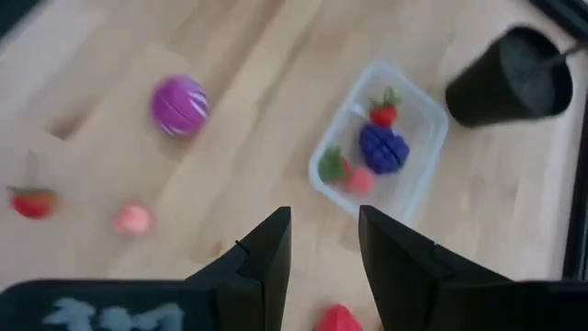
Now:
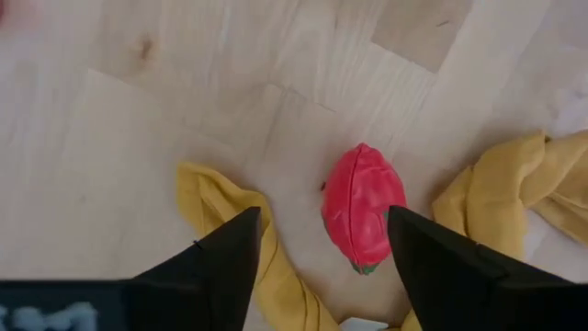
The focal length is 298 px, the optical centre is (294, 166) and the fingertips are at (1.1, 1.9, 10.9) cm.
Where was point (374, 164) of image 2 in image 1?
[346, 317]
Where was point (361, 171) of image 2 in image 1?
[339, 321]
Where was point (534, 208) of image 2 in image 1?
out of view
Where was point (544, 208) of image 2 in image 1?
out of view
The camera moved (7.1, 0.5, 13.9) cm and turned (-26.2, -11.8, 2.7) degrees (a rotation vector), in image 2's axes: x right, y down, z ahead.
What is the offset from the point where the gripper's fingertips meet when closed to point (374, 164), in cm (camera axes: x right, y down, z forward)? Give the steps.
In image 1: (346, 317)
Lens distortion: small
Without the rotation = (346, 317) rotated by (26.2, 11.8, -2.7) degrees = (407, 169)
Disparity in x = 407 - 374 = 33 px
Pixels from centre = 407 - 294 = 113 px
Depth = (focal length * move right - pixels from centre * move ahead) / disparity = (298 * 7.1 - 113 * 13.9) / 33 = (2115.8 - 1570.7) / 33 = 545.1 / 33 = 16.5 cm
Right of the camera = (x - centre x) * depth / focal length = (374 - 294) * 16.5 / 298 = 4.4 cm
Down from the camera = (y - centre y) * depth / focal length = (164 - 166) * 16.5 / 298 = -0.1 cm
From the fingertips = (right, down, depth) - fingertips = (4.4, -0.1, 16.5) - (1.1, 1.9, 10.9) = (3.3, -2.0, 5.6) cm
Between the fingers? no
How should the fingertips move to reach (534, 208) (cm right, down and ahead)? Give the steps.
In image 1: out of view, so can't triangulate
Depth by eye ~ 20.8 cm
Right of the camera ~ 17.0 cm
Down from the camera ~ 2.9 cm
From the fingertips = (right, down, depth) - fingertips = (17.0, 2.9, 20.8) - (1.1, 1.9, 10.9) = (15.9, 1.0, 9.9) cm
Between the fingers? no
